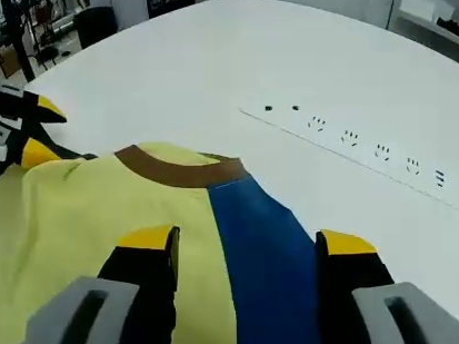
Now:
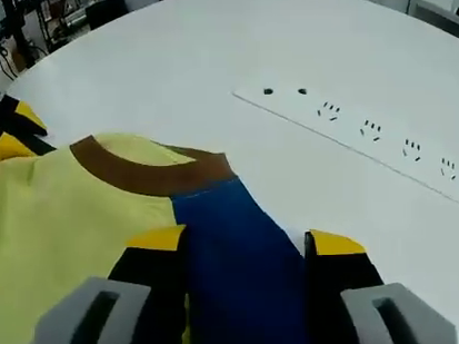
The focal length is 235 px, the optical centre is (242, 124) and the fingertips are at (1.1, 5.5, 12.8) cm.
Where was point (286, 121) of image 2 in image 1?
[283, 132]
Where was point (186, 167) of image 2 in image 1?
[214, 166]
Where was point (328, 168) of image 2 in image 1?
[317, 168]
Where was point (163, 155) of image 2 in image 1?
[196, 157]
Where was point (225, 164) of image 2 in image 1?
[240, 165]
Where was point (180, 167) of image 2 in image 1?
[210, 166]
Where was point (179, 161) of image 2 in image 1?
[209, 162]
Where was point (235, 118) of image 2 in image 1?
[242, 130]
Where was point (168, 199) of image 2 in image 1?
[205, 190]
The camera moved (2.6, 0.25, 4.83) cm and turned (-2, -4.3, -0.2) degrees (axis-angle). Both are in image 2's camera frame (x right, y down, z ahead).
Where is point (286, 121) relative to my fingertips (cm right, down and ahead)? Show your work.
Same point in image 1: (283, 132)
Lens distortion: too large to triangulate
Estimated depth ≈ 19.7 cm
Right of the camera = (x - centre x) * depth / focal length = (286 - 242) * 19.7 / 235 = 3.7 cm
Down from the camera = (y - centre y) * depth / focal length = (121 - 124) * 19.7 / 235 = -0.3 cm
Offset = (right, down, depth) - fingertips = (3.7, -0.3, 19.7) - (1.1, 5.5, 12.8) = (2.6, -5.8, 6.9) cm
If I closed now, would that point be between the fingertips? no
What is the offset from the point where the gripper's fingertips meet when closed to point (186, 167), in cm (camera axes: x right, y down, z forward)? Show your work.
Same point in image 1: (214, 166)
Lens distortion: small
With the camera's turn undone = (214, 166) rotated by (2, 4.3, 0.2) degrees = (232, 157)
Disparity in x = 232 - 186 = 46 px
Pixels from centre = 232 - 242 = -10 px
Depth = (focal length * move right - pixels from centre * move ahead) / disparity = (235 * 2.6 - (-10) * 4.83) / 46 = (611 - (-48.3)) / 46 = 659.3 / 46 = 14.3 cm
Right of the camera = (x - centre x) * depth / focal length = (186 - 242) * 14.3 / 235 = -3.4 cm
Down from the camera = (y - centre y) * depth / focal length = (167 - 124) * 14.3 / 235 = 2.6 cm
Offset = (right, down, depth) - fingertips = (-3.4, 2.6, 14.3) - (1.1, 5.5, 12.8) = (-4.5, -2.9, 1.5) cm
If I closed now, would that point be between the fingertips? no
